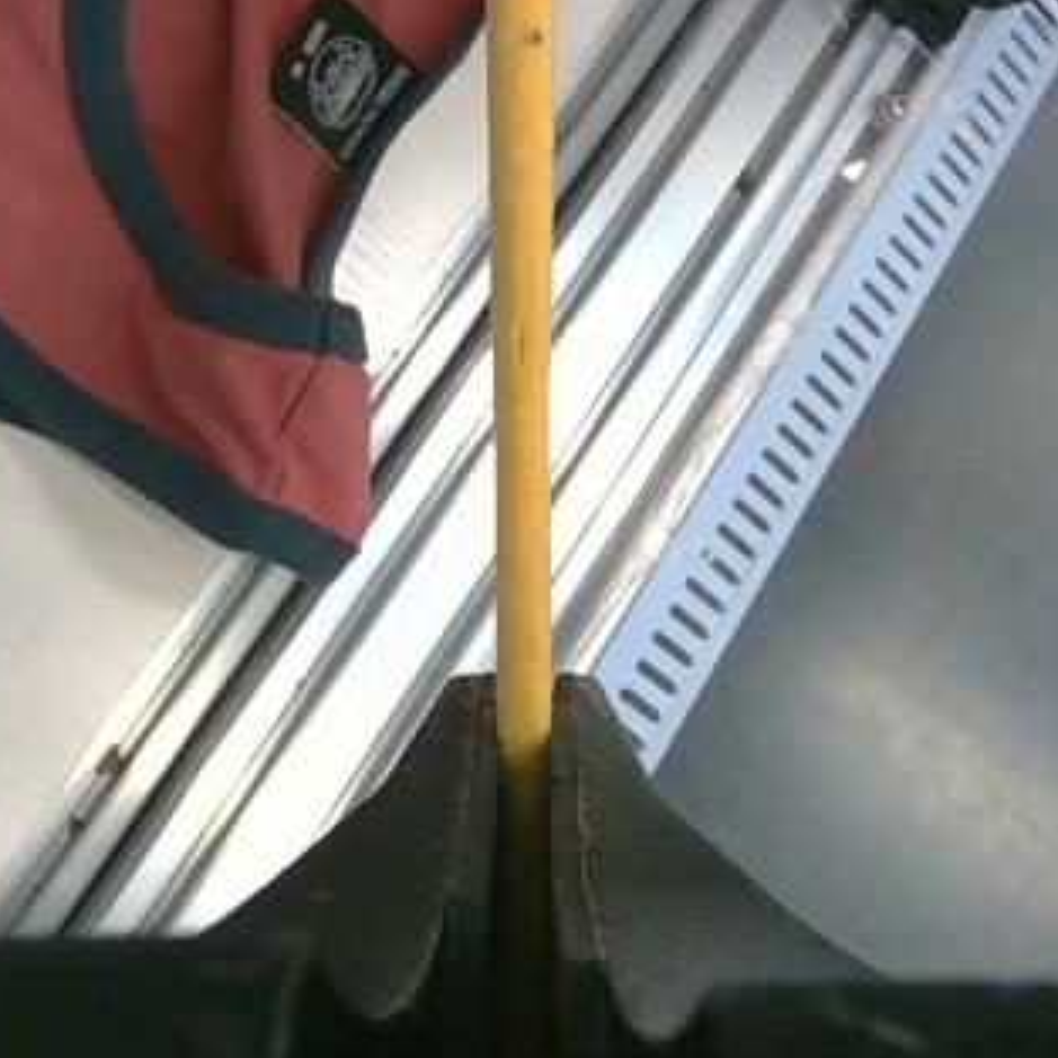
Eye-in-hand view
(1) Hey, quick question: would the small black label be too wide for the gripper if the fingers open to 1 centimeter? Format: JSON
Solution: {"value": true}
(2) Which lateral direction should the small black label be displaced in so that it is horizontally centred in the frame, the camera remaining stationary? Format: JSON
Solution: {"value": "right"}
